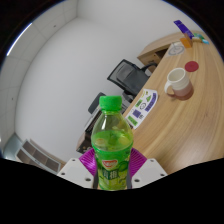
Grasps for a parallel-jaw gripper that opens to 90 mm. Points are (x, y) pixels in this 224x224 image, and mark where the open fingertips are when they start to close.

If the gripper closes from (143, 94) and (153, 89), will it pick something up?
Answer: Yes

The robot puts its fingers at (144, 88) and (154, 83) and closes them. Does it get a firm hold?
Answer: No

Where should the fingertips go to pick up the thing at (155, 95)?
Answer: [[148, 97], [155, 89]]

